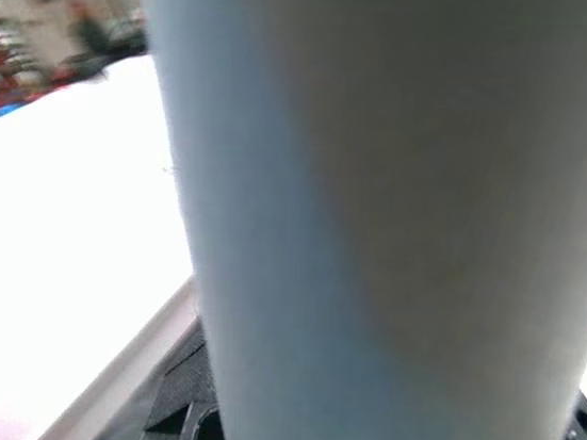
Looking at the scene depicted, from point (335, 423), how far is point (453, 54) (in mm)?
44

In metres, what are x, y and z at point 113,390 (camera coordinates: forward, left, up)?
(0.295, 0.122, -0.116)

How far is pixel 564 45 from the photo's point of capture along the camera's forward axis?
3.5 cm

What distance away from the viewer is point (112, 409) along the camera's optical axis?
0.930 feet

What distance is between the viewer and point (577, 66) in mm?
36

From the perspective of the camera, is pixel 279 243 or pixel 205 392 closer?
pixel 279 243

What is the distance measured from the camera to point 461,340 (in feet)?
0.149

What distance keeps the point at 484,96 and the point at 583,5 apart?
1.0cm

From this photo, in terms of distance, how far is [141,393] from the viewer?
0.282 meters

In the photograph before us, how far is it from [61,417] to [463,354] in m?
0.321

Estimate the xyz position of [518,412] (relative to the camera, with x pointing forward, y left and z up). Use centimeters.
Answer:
(5.2, -2.8, -2.4)

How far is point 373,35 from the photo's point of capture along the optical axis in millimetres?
36

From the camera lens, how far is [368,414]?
5.2 centimetres

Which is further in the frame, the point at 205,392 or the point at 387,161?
the point at 205,392

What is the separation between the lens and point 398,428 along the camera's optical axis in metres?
0.052

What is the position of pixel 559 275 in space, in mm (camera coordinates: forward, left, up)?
(44, -28, -6)

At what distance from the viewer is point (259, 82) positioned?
0.129ft
